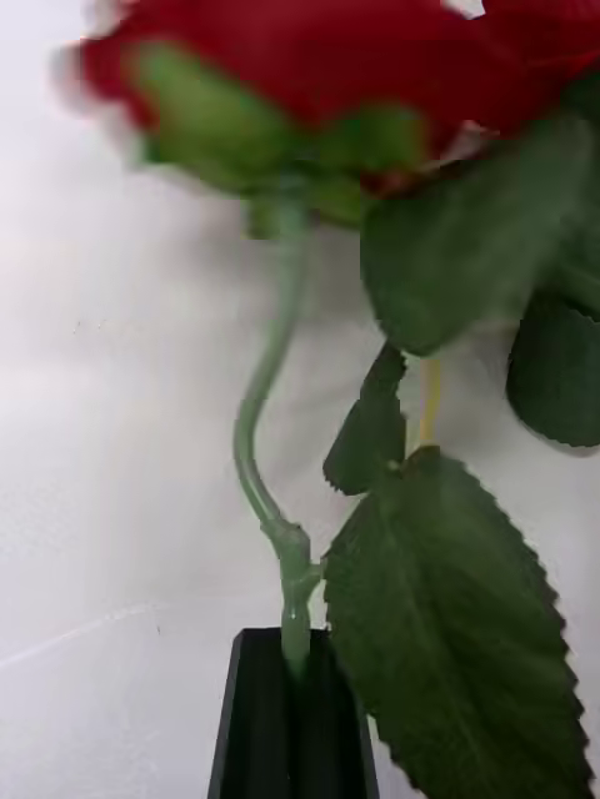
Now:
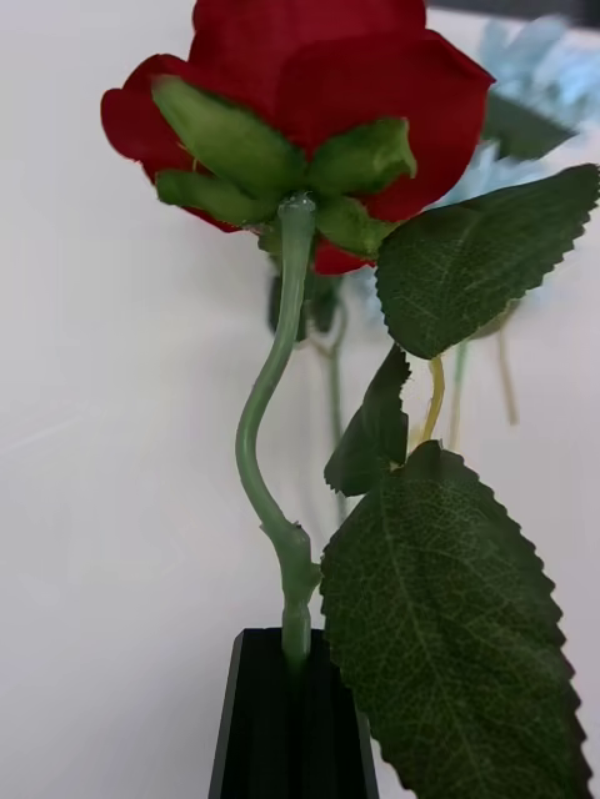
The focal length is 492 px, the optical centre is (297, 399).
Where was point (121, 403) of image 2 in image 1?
[192, 595]
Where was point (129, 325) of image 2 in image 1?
[217, 416]
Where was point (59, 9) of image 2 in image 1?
out of view
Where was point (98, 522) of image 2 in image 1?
out of view
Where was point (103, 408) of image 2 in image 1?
[151, 606]
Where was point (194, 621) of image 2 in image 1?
out of view
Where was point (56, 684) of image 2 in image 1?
out of view
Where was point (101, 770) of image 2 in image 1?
out of view
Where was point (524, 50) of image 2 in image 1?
out of view
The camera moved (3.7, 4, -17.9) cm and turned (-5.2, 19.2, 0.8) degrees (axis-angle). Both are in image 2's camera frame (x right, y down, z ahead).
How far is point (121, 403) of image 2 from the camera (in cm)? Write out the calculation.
In image 1: (192, 595)
Lens distortion: small
With the camera's turn undone = (192, 595) rotated by (5.2, -19.2, -0.8) degrees = (9, 571)
Parallax in y = 571 - 403 = 168 px
Pixels from centre = 571 - 399 = 172 px
Depth = (focal length * move down - pixels from centre * move ahead) / parallax = (492 * 4 - 172 * (-17.9)) / 168 = (1968 - (-3078.8)) / 168 = 5046.8 / 168 = 30.0 cm
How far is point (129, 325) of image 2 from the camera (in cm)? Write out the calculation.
In image 1: (217, 416)
Lens distortion: small
With the camera's turn undone = (217, 416) rotated by (5.2, -19.2, -0.8) degrees = (30, 373)
Parallax in x = 30 - 129 = -99 px
Pixels from centre = 30 - 297 = -267 px
Depth = (focal length * move right - pixels from centre * move ahead) / parallax = (492 * 3.7 - (-267) * (-17.9)) / (-99) = (1820.4 - 4779.3) / (-99) = -2958.9 / (-99) = 29.9 cm
